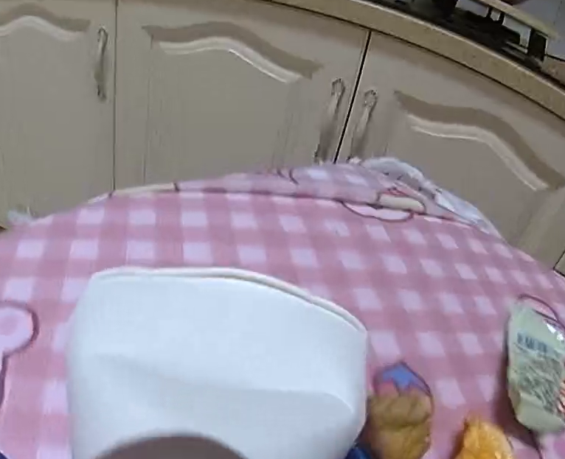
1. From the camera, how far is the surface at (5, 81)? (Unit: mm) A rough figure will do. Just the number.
800
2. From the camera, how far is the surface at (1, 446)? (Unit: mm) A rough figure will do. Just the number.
103
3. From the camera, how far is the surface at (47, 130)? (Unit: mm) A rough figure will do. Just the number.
840
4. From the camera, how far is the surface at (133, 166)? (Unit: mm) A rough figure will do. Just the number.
829
